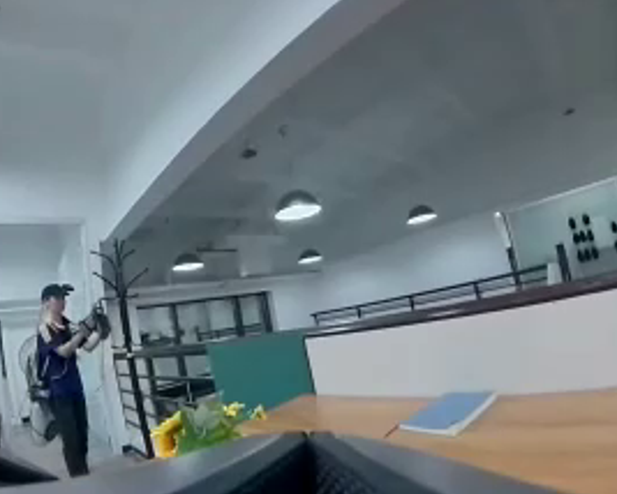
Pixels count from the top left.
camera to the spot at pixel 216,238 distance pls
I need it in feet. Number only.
16.9
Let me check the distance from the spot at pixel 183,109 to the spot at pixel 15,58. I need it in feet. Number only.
7.0
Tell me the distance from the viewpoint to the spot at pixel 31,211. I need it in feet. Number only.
9.3
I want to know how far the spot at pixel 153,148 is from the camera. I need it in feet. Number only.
7.7
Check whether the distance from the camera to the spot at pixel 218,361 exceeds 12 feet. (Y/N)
N
